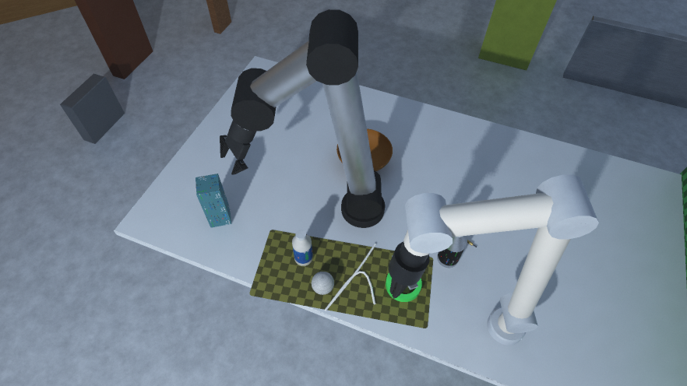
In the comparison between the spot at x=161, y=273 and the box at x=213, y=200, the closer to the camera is the box at x=213, y=200.
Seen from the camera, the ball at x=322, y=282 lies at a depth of 1.3 meters.
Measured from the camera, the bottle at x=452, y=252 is 1.3 meters away.
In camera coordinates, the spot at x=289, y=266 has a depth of 1.4 meters.
